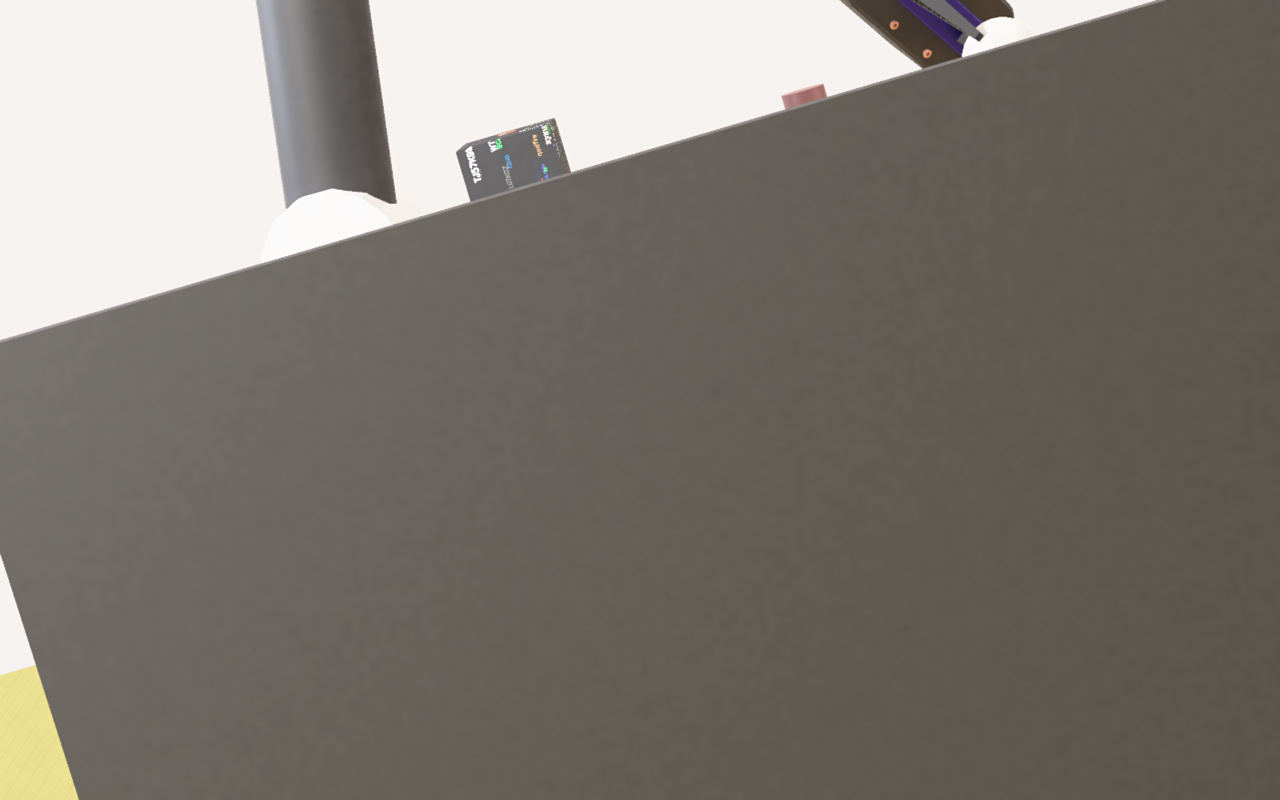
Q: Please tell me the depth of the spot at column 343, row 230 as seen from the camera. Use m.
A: Around 1.92 metres.
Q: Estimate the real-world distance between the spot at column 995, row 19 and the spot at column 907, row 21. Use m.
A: Looks like 0.06 metres.
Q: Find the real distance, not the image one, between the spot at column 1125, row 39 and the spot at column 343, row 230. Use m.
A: roughly 0.50 metres
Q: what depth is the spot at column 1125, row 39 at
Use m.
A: The depth is 1.60 metres.
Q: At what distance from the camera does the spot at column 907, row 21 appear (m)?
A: Estimated at 1.95 metres.
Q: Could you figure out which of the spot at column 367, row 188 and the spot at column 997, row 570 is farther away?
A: Looks like the spot at column 367, row 188.
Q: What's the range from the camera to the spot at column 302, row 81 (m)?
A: Depth: 1.93 metres.
